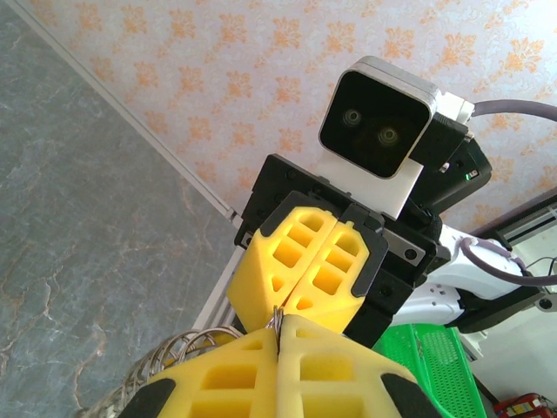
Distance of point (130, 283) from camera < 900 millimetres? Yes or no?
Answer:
Yes.
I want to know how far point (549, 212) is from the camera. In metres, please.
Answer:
0.590 metres.
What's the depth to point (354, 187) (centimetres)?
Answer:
18.6 centimetres.
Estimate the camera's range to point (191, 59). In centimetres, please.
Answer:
63.5 centimetres.
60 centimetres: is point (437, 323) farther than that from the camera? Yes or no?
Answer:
No.
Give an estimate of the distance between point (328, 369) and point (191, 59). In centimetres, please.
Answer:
66.6 centimetres.
